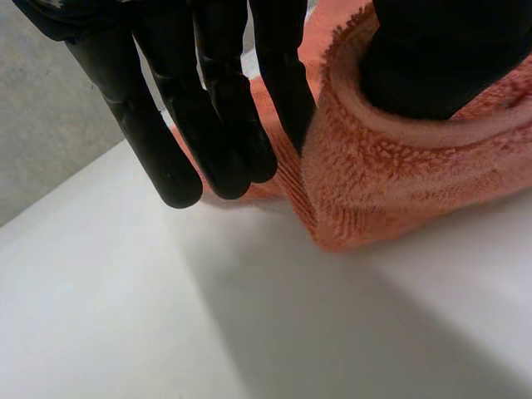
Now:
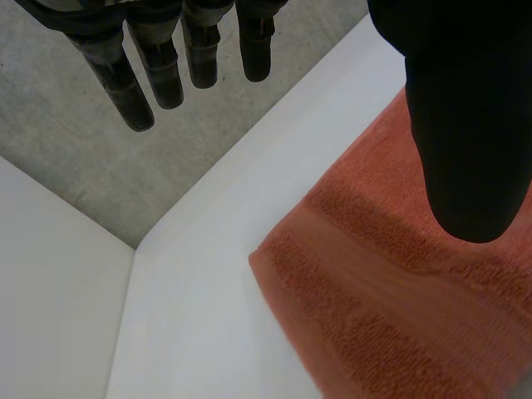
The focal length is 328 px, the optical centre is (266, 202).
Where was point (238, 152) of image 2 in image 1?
[98, 165]
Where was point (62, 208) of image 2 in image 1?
out of view
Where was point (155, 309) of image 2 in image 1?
out of view
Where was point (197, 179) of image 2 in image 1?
[52, 188]
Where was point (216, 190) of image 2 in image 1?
[61, 203]
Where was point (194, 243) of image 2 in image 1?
[14, 260]
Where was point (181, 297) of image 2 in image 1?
out of view
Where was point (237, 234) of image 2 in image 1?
[53, 254]
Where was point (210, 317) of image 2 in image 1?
out of view
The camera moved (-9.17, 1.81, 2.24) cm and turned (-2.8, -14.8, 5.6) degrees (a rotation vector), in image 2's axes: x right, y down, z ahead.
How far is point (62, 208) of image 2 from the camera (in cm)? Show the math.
Same point in image 1: out of view, so can't triangulate
Estimated depth ≈ 55.3 cm
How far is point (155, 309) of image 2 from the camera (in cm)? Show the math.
Same point in image 1: out of view, so can't triangulate
Estimated depth ≈ 39.1 cm
